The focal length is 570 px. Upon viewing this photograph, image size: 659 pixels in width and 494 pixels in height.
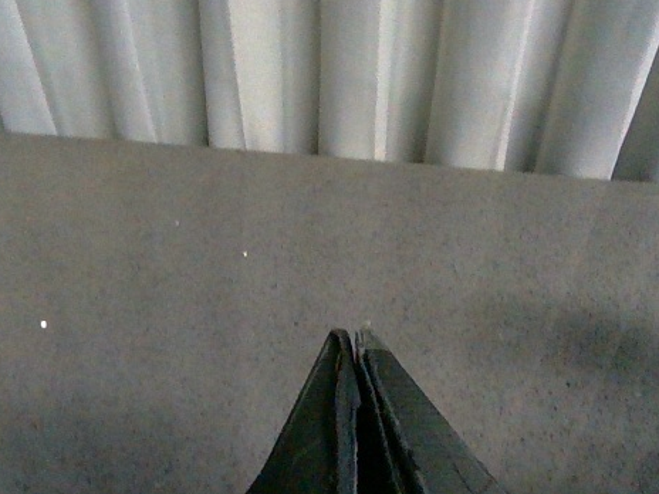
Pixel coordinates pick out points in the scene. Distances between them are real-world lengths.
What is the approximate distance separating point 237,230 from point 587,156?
1.320 ft

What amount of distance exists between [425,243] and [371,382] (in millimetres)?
470

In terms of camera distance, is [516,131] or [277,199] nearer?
[277,199]

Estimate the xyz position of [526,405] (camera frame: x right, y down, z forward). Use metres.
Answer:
(0.131, 0.106, 0.389)

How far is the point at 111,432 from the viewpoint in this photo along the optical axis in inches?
13.98

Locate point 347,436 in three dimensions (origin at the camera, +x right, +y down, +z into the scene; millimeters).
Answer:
(2, 25, 75)

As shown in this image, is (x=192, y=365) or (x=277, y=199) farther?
(x=277, y=199)

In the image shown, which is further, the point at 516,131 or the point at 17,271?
the point at 516,131

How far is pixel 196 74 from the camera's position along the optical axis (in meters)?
0.652

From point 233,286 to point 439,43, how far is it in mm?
359

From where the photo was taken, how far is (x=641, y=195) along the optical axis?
0.642m

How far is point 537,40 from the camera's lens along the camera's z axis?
60.2 cm

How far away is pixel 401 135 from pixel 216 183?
23.3 centimetres

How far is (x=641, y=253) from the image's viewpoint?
0.545 metres

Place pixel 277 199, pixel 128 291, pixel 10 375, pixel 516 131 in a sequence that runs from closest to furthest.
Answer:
pixel 10 375 → pixel 128 291 → pixel 277 199 → pixel 516 131

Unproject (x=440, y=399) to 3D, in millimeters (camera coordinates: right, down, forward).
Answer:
(75, 103, 390)

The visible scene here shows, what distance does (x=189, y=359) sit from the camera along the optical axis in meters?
0.409

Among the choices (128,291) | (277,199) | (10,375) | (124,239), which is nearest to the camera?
(10,375)

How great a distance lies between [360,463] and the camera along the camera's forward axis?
0.289 ft

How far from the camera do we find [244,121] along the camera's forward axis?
2.148 feet

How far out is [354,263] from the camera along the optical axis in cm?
51.5

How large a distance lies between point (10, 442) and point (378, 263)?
1.037 feet

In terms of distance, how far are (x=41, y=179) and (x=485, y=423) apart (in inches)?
20.96
